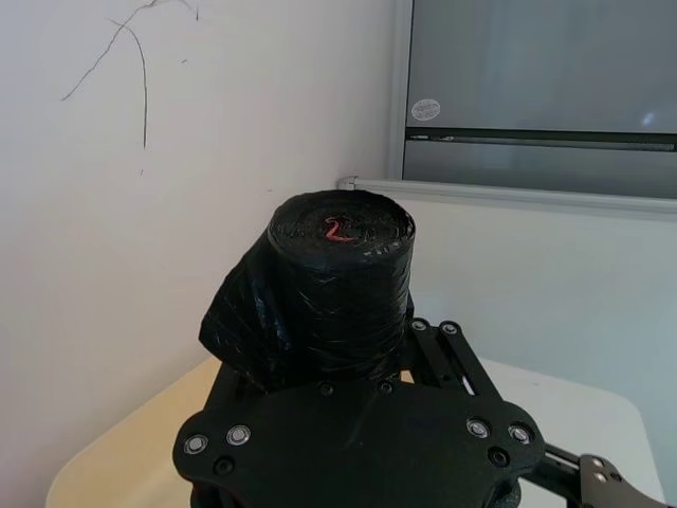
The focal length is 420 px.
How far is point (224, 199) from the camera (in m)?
0.496
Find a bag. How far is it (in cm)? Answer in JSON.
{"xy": [336, 287], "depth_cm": 11.1}
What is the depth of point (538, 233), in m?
0.611
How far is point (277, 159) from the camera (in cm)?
57.4
